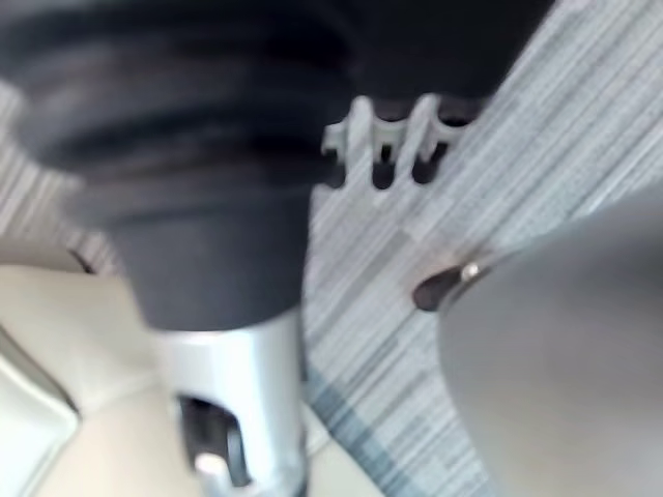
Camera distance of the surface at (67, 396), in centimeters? About 32.7 cm
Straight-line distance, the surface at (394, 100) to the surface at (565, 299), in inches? About 4.8 in
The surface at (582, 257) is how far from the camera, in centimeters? About 14.1 cm
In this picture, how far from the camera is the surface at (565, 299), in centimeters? About 14.2 cm
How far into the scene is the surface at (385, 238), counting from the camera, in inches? About 23.8 in
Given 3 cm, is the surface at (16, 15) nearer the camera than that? No
